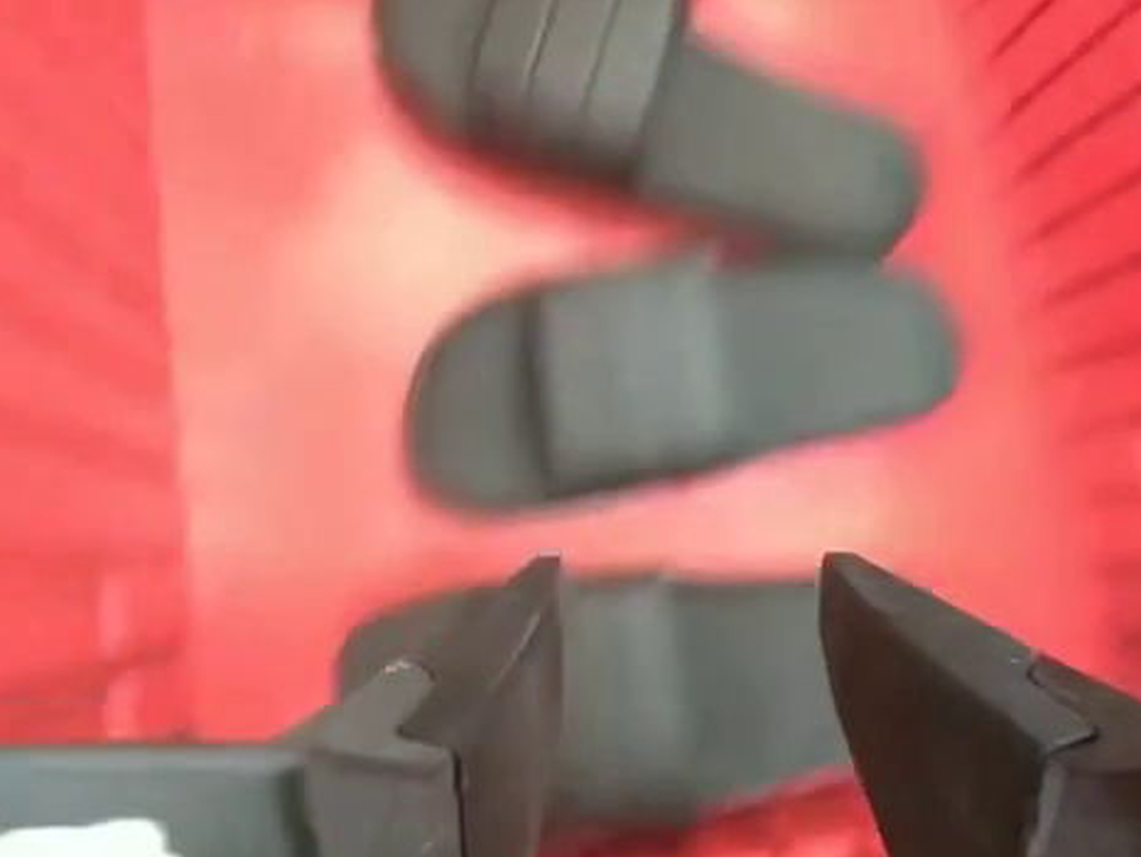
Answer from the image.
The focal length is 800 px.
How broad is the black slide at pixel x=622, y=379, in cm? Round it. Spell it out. eight centimetres
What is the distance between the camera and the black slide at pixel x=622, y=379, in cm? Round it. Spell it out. twenty-nine centimetres
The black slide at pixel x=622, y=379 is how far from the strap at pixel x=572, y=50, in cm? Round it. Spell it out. thirteen centimetres
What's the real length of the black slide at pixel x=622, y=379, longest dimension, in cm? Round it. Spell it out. twenty-three centimetres
